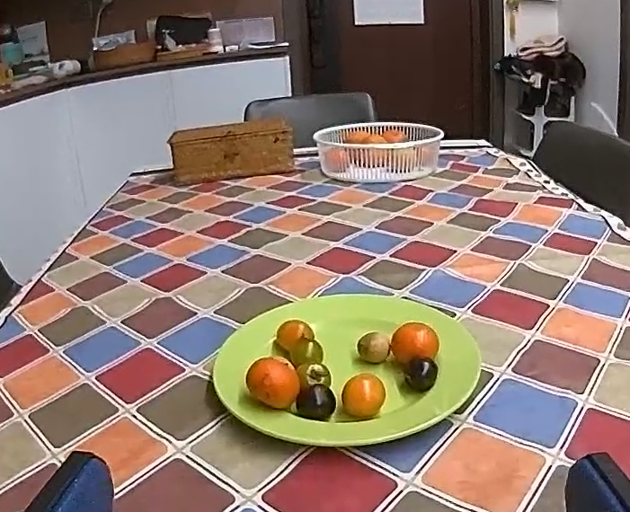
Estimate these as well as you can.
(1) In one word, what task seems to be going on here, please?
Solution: Sorting
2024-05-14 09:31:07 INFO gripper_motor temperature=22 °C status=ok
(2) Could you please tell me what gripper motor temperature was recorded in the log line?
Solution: The recorded gripper motor temperature was 22 °C.
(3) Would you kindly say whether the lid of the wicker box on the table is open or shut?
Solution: It is shut.
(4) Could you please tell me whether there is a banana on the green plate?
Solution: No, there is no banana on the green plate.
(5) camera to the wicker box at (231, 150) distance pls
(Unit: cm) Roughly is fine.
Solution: 111 cm
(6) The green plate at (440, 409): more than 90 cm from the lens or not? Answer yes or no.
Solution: no
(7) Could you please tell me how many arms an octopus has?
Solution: Eight arms
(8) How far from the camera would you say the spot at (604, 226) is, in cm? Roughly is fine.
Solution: 75 cm
